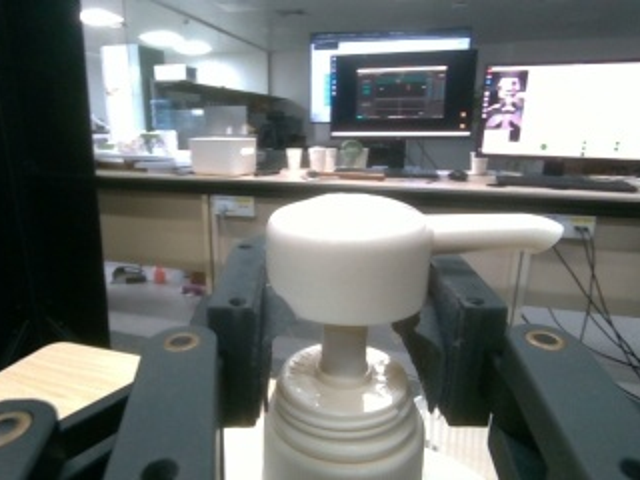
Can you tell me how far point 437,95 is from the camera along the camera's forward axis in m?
1.813

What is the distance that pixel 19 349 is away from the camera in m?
1.400

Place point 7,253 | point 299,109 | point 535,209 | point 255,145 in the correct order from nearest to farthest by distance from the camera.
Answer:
point 535,209 < point 7,253 < point 255,145 < point 299,109

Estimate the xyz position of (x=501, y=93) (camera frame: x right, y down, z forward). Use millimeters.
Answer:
(689, -562, 1686)

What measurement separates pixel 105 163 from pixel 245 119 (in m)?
3.454

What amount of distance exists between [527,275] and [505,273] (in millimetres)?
70

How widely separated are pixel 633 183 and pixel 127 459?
1.975m

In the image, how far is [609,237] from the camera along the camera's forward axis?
143.1cm

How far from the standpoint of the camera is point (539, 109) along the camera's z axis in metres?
1.656

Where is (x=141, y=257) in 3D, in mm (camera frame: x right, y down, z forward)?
(-807, 76, 1918)

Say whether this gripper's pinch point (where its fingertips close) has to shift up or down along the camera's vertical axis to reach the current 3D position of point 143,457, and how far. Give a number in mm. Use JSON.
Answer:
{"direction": "down", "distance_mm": 18}

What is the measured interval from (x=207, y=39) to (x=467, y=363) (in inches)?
217.56

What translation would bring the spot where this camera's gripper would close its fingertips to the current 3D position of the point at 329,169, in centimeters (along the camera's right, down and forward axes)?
(3.4, -32.0, 181.2)

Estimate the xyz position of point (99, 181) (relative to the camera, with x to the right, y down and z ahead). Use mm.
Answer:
(-670, -179, 1281)

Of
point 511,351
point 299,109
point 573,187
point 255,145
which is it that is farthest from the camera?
point 299,109

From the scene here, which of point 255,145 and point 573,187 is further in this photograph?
point 255,145

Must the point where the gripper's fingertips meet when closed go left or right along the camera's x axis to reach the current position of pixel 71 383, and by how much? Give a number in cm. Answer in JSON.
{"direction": "left", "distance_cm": 32.9}

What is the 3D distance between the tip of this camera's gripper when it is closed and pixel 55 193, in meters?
1.470

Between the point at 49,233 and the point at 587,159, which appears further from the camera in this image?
the point at 587,159

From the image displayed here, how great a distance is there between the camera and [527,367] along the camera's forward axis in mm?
66

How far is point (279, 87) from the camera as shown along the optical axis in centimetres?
485.0

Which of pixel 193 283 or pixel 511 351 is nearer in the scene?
pixel 511 351

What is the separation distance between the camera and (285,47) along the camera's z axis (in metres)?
4.624

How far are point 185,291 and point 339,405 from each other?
2514mm

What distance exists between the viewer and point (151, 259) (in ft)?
6.263

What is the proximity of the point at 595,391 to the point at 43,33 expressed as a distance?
5.001ft

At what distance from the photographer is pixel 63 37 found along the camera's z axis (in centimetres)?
119.3
